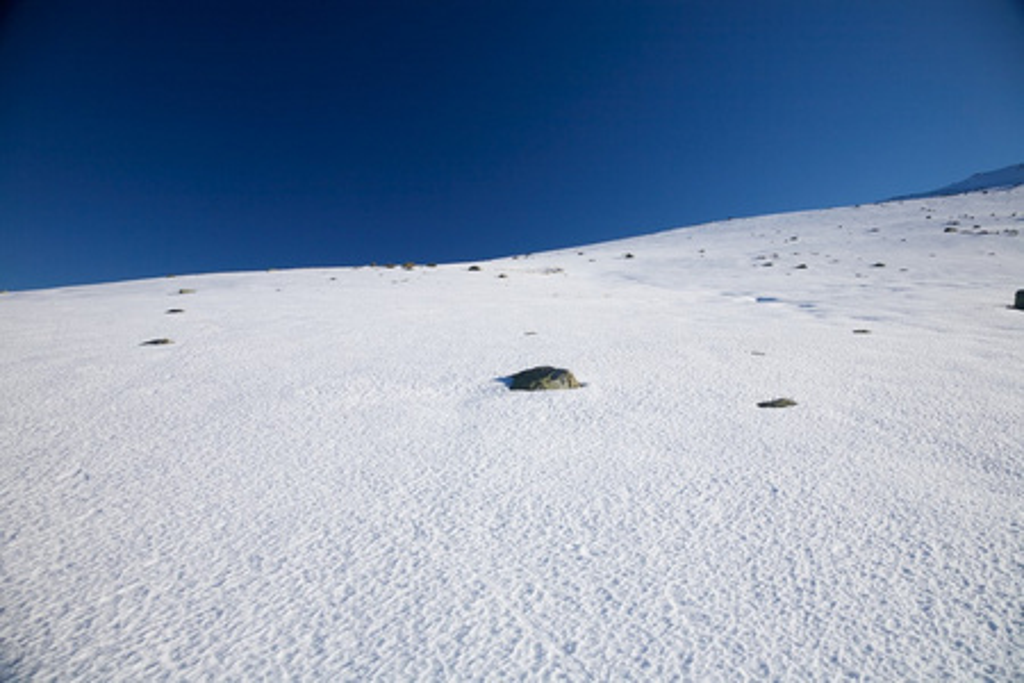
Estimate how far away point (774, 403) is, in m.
2.680
